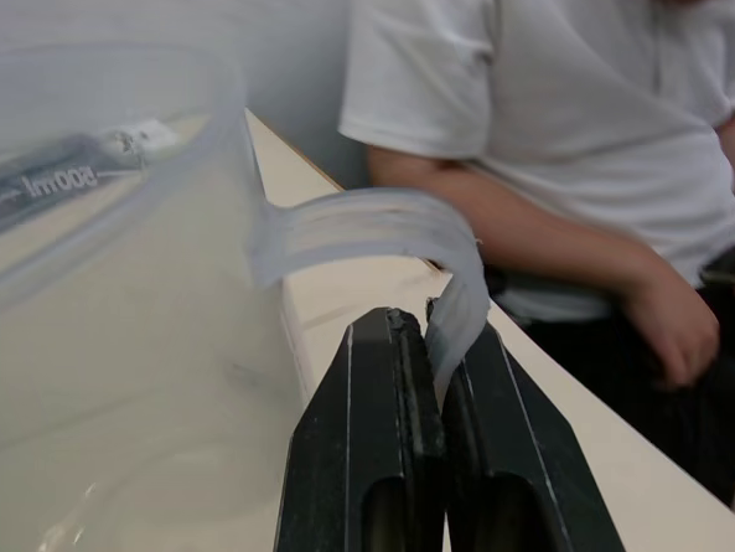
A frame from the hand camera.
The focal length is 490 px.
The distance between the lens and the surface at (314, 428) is 6.1 cm.
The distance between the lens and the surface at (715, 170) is 54.3 cm.
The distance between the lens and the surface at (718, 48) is 48.3 cm.
